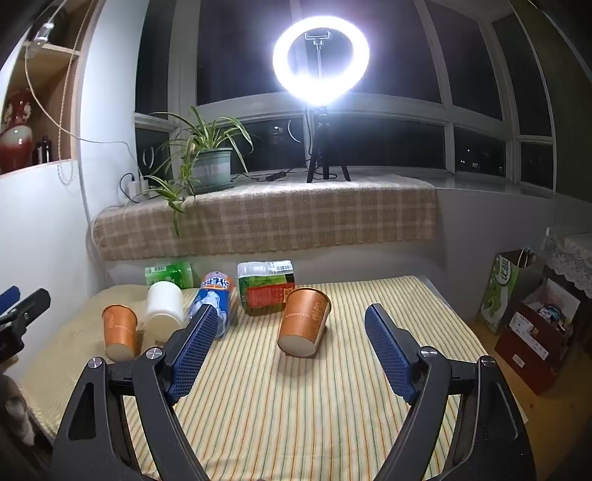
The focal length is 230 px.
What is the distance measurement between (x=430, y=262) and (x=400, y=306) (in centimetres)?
22.6

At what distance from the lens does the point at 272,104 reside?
3.363 feet

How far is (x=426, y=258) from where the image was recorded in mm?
502

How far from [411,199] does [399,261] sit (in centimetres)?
15.2

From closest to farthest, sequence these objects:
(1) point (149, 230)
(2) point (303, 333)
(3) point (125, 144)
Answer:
(2) point (303, 333)
(1) point (149, 230)
(3) point (125, 144)

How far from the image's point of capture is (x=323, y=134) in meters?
0.505

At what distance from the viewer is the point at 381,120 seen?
1.071 meters

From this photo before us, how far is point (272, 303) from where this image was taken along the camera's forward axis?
15.07 inches

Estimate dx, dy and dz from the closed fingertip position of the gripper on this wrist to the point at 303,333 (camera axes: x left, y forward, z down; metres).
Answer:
(-0.014, 0.140, 0.073)

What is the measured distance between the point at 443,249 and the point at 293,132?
95.6 cm

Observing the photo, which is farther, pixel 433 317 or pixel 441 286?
pixel 441 286

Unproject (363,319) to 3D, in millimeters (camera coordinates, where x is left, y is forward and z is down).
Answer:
(-118, 349, 122)

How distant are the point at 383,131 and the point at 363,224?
3.081ft

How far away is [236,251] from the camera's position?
49.7 cm

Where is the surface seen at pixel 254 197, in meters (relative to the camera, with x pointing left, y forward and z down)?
(0.077, 0.456, -0.100)

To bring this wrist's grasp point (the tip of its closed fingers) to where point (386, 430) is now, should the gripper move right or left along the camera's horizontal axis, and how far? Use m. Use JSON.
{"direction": "right", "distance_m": 0.098}

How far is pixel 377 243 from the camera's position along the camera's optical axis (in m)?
0.489

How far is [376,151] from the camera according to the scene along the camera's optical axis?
1.140m

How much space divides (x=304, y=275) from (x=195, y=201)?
296 millimetres

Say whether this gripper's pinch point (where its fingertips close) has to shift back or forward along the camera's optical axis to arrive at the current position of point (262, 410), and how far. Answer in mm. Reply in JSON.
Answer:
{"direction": "forward", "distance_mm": 80}

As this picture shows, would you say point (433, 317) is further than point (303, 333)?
Yes

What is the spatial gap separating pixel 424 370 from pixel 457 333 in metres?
0.315

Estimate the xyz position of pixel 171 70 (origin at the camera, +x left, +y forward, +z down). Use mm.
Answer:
(684, 868, -997)

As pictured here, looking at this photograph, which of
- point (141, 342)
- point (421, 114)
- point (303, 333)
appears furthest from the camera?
point (421, 114)

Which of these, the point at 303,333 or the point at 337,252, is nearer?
the point at 303,333

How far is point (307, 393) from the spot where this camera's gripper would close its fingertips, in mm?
173

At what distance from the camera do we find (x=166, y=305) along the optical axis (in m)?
0.308
